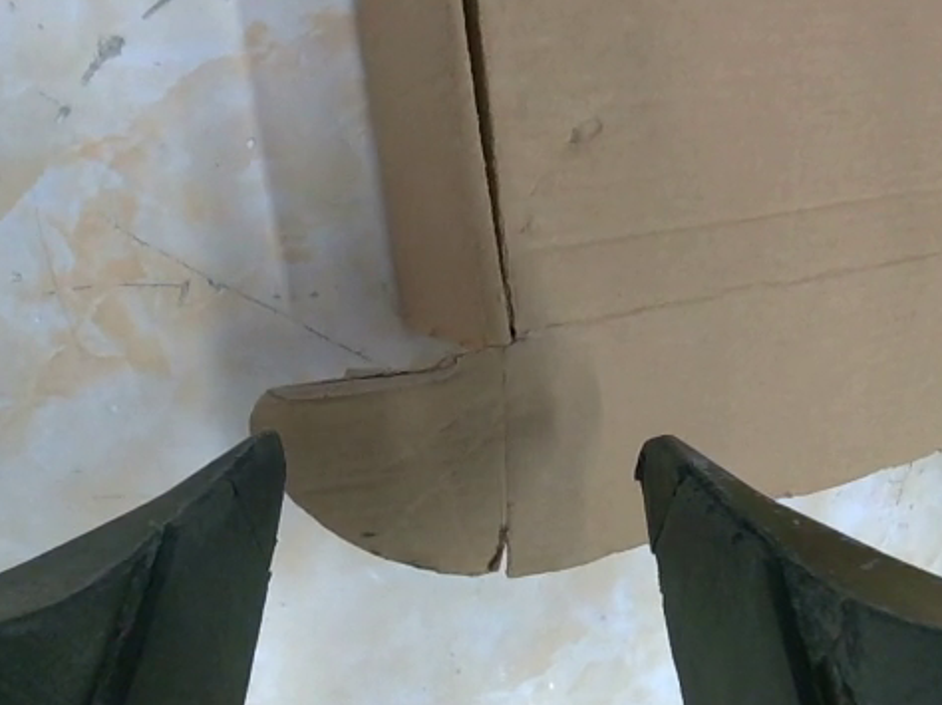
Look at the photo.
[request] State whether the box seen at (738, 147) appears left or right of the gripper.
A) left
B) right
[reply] B) right
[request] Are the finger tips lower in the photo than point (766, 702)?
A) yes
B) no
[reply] B) no
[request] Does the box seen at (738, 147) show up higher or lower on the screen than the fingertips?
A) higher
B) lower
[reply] A) higher
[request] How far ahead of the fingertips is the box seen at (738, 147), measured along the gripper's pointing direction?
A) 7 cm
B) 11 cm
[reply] A) 7 cm
